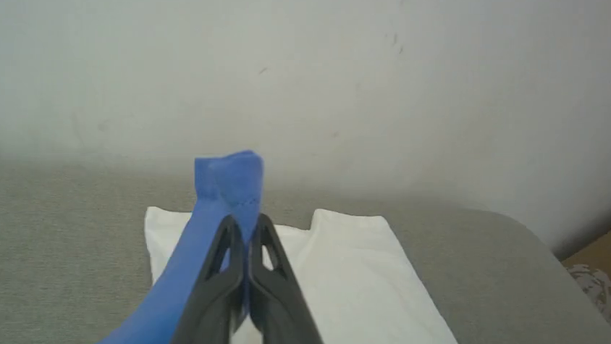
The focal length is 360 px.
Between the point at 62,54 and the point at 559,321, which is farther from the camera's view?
the point at 559,321

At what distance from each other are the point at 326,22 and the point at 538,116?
449 mm

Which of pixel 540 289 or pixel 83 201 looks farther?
pixel 540 289

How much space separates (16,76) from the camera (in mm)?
374

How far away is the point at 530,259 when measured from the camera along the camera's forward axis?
538 mm

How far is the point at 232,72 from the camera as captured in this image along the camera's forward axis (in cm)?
45.0

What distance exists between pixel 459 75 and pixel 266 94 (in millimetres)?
286

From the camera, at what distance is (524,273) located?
50.8cm

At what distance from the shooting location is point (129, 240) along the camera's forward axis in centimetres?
32.8

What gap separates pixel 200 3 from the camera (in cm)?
37.9

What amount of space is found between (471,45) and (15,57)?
0.578 meters

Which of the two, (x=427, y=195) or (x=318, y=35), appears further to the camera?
(x=427, y=195)

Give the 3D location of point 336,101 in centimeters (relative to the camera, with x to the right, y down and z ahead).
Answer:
(4.2, -10.3, 52.7)

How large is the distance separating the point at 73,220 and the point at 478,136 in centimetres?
63.9

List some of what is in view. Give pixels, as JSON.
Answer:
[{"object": "blue sleeve", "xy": [229, 176]}]

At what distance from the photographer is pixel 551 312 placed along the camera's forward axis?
1.538 ft

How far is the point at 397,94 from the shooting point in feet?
1.797

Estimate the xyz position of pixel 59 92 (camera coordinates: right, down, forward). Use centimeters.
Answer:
(-30.4, -9.9, 40.4)
